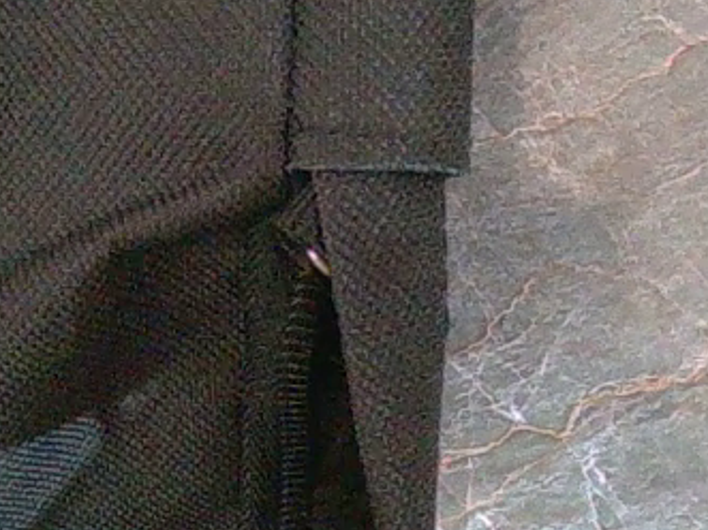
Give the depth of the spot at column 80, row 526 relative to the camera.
5.4 in
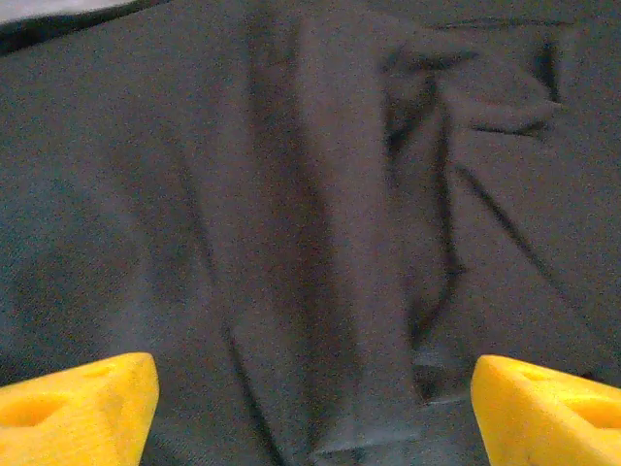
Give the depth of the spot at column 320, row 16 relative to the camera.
7.3 in
